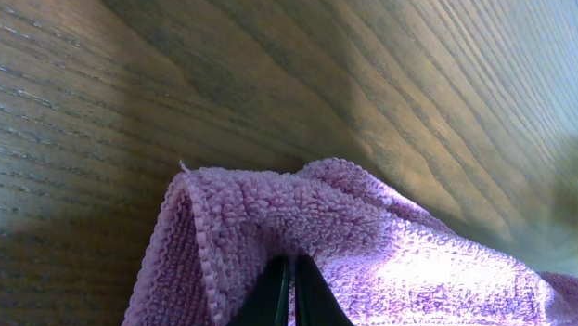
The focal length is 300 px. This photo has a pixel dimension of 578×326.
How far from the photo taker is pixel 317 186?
9.9cm

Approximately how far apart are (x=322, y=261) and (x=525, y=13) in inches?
8.47

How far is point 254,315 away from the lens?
0.059m

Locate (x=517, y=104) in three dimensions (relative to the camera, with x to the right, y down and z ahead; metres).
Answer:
(0.159, -0.041, 0.208)

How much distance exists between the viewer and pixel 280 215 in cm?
9.0

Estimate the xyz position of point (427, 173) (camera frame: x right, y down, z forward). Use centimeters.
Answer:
(7.1, 0.5, 15.4)

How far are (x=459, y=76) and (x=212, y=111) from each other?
0.138 meters

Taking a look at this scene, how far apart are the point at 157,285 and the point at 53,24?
0.064 meters

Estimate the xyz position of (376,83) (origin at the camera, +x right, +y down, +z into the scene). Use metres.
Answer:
(0.036, -0.033, 0.123)

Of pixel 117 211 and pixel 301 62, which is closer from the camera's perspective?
pixel 117 211

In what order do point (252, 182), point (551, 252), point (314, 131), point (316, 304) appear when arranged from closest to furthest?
point (316, 304) < point (252, 182) < point (314, 131) < point (551, 252)

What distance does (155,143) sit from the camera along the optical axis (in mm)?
78

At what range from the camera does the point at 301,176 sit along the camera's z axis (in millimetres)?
104

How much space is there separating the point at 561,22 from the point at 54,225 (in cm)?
34.1

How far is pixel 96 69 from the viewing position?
0.069 metres

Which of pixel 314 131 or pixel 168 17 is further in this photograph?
pixel 314 131

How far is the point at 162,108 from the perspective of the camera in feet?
0.256

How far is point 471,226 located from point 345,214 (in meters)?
0.135

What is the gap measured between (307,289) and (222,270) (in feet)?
0.081

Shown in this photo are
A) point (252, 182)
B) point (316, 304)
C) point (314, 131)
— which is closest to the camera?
point (316, 304)

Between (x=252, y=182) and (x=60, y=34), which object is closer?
(x=60, y=34)

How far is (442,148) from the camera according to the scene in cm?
15.9

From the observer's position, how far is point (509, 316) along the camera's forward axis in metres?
0.180
